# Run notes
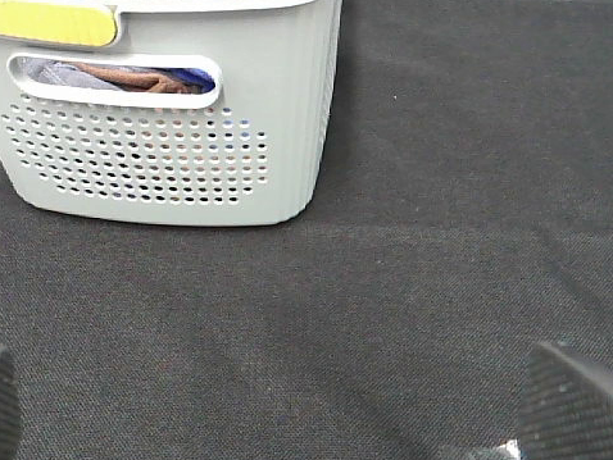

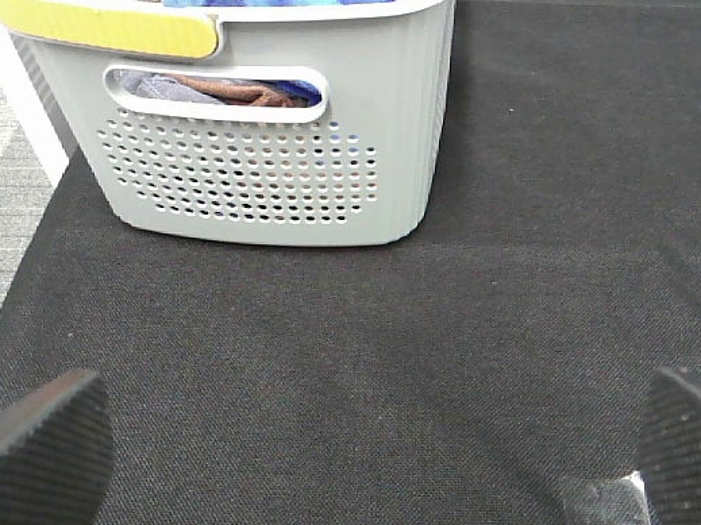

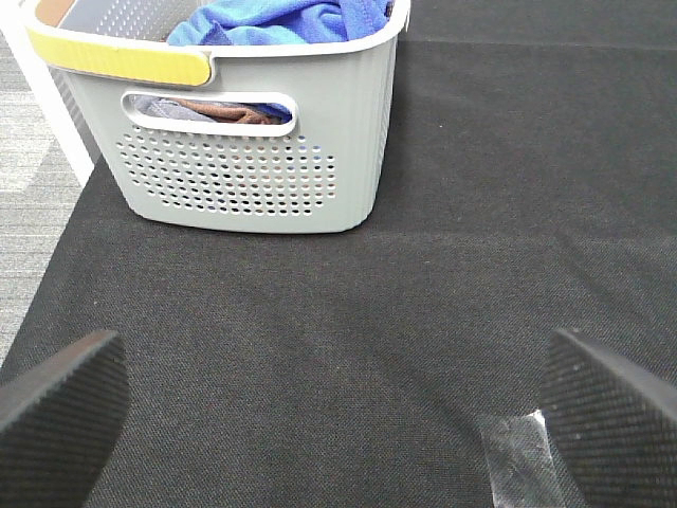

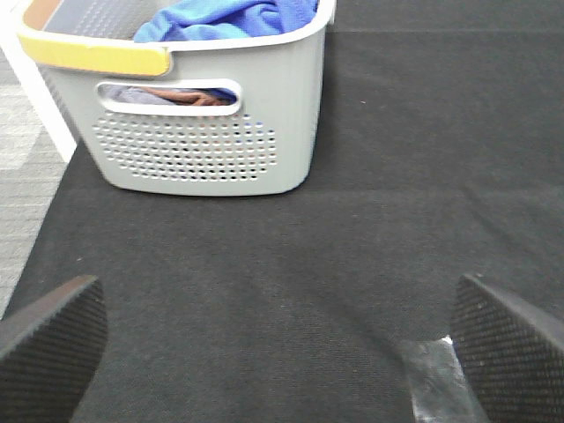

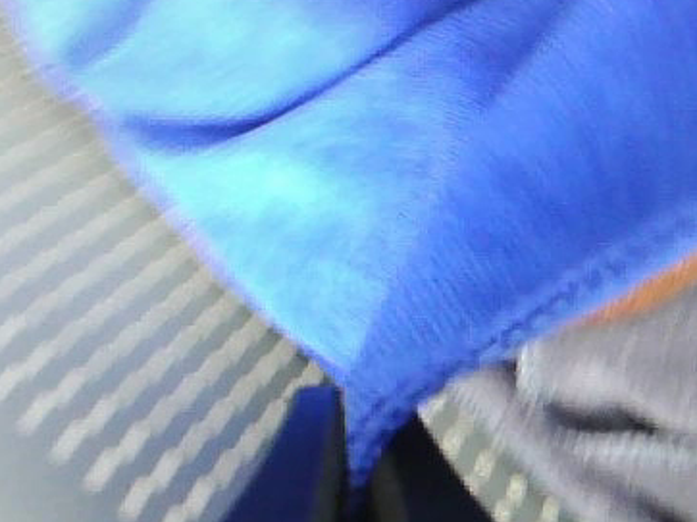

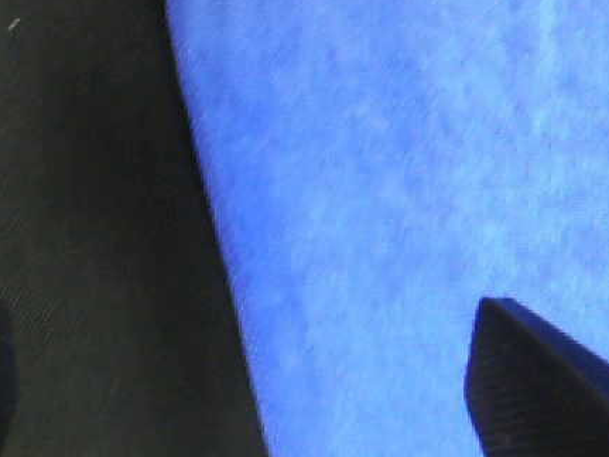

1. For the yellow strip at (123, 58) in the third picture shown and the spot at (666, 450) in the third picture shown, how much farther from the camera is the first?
~24.8 cm
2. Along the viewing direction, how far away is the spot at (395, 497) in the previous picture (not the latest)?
~9.1 cm
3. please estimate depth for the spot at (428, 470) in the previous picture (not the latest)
~9.6 cm
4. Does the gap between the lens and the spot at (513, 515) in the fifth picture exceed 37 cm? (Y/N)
N
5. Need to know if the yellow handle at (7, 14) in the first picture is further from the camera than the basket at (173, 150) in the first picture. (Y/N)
N
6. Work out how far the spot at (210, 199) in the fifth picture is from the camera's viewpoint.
~23.9 cm
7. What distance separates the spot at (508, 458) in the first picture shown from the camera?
~36.9 cm
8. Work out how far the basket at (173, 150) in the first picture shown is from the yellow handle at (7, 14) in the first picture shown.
~12.1 cm
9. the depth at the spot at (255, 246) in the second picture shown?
~48.0 cm
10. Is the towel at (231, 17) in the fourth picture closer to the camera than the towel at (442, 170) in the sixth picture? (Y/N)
N
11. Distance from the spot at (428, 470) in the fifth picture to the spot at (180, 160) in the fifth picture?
~15.9 cm
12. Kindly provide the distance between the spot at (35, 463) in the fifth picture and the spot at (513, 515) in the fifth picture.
~12.0 cm
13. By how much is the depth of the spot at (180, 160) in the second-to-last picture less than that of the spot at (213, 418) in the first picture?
13.6 cm
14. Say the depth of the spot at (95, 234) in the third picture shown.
~47.9 cm
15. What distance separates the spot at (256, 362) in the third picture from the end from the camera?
~35.7 cm
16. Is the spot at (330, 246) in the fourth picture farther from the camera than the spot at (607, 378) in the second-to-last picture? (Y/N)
Y
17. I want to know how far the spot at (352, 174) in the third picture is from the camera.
~41.4 cm
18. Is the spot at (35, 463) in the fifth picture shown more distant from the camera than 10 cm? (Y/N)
Y
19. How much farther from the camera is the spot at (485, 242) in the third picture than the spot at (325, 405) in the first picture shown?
8.2 cm
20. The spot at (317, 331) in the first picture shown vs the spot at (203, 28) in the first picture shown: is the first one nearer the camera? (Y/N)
N
